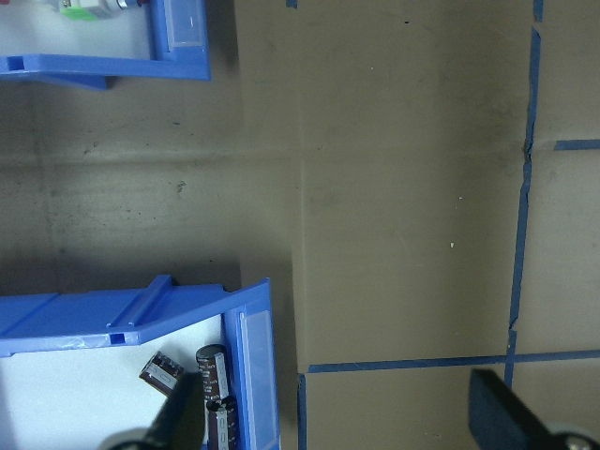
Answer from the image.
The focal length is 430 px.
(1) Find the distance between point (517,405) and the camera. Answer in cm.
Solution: I'd say 12.0 cm.
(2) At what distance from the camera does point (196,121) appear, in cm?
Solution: It's 42.1 cm away.
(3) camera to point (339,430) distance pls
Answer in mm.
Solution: 499 mm, roughly.
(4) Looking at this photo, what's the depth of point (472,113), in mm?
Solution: The depth is 432 mm.
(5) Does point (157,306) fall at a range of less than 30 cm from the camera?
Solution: no
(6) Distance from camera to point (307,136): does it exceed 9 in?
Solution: yes
